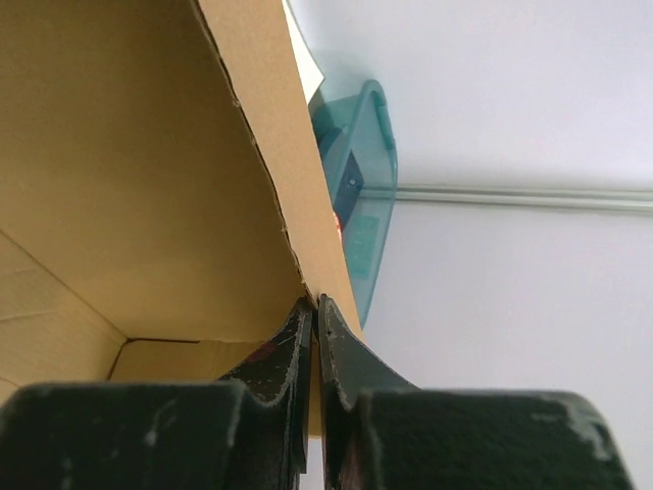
Input: What depth would a depth sensor at the camera report for the point at [159, 336] in centimeters? Round it.
Output: 30
Input: What depth would a depth sensor at the camera report for the point at [633, 403] in centimeters? Round it.
Output: 52
Input: What depth would a depth sensor at the camera report for the point at [309, 66] in centimeters? Round it.
Output: 51
